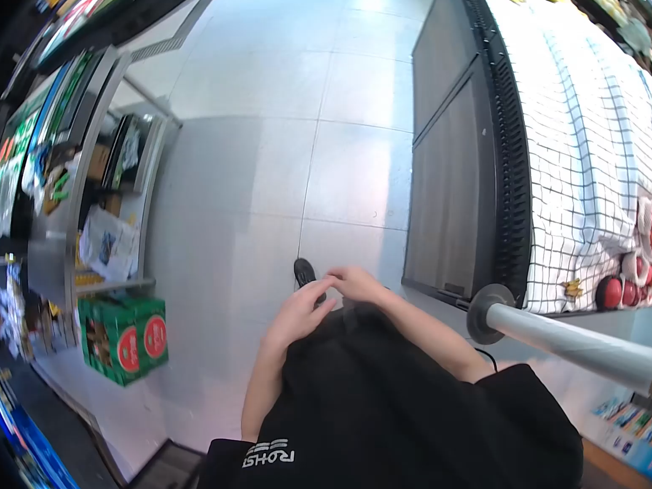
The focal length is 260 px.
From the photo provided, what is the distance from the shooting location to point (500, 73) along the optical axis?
0.486m

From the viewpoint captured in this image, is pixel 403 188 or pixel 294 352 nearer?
pixel 294 352

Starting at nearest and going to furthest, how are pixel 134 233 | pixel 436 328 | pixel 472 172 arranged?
1. pixel 436 328
2. pixel 472 172
3. pixel 134 233

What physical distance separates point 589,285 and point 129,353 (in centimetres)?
186.2

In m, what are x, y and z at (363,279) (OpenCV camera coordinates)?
(0.069, 0.064, 0.470)

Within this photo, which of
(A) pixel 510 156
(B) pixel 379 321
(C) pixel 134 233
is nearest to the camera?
(B) pixel 379 321

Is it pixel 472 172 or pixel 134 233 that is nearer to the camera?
pixel 472 172

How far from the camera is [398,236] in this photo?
1.353 meters

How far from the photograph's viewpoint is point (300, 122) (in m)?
1.400

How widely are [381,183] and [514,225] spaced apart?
946mm

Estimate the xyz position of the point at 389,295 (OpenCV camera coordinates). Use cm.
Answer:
(11.2, 9.2, 44.6)

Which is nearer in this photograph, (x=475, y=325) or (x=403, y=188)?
(x=475, y=325)

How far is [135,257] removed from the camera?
1192 mm

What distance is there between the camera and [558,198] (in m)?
0.428

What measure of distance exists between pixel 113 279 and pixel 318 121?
1536 mm

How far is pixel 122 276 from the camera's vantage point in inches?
45.62

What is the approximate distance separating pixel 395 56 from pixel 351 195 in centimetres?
100.9

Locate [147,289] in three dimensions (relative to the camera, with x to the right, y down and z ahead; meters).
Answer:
(-1.085, 0.263, 1.279)

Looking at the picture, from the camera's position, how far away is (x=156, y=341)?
1218mm

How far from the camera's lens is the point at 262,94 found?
1429 mm

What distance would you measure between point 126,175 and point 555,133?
1872mm

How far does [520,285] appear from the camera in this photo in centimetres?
42.7

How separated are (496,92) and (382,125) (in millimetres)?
898
